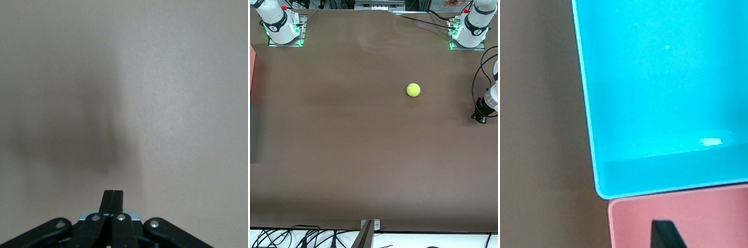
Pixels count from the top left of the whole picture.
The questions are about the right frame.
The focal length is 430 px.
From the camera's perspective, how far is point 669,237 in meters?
0.140

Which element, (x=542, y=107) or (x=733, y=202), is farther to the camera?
(x=733, y=202)

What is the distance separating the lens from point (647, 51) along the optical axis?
1.929 ft

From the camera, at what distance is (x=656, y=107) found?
608mm

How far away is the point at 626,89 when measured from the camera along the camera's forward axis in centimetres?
59.6

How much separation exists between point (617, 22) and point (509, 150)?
23.2 centimetres

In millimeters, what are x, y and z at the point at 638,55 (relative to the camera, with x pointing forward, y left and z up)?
(588, -18, 93)

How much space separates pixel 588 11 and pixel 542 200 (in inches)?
10.83

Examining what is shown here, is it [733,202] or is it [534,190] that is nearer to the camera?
[534,190]

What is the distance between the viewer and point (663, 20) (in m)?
0.581

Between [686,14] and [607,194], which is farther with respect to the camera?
[686,14]

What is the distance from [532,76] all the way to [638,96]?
0.148 metres

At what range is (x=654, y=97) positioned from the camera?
1.983 feet

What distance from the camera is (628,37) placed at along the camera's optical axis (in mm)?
580

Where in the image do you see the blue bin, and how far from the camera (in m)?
(675, 50), 0.593 m

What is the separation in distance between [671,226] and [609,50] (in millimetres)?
455

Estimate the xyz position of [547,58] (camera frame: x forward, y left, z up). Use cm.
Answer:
(57.2, 10.5, 9.0)

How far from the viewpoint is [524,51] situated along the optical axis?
566 millimetres
